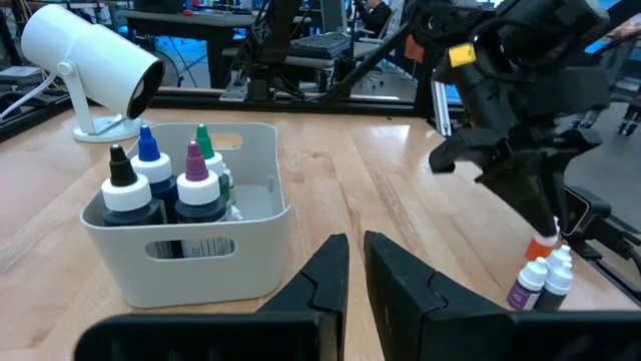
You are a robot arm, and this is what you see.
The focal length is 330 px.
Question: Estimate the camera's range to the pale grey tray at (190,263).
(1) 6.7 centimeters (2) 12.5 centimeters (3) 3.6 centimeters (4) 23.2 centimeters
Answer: 4

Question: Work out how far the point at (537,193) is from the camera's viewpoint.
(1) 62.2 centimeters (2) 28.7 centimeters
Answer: 2

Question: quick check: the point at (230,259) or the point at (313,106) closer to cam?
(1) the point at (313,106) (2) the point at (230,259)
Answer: 2

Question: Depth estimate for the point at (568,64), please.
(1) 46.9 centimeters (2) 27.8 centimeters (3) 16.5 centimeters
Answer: 2

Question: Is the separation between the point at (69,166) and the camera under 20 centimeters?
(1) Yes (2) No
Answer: 2

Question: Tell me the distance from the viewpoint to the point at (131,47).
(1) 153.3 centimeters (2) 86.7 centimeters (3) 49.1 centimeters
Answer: 3

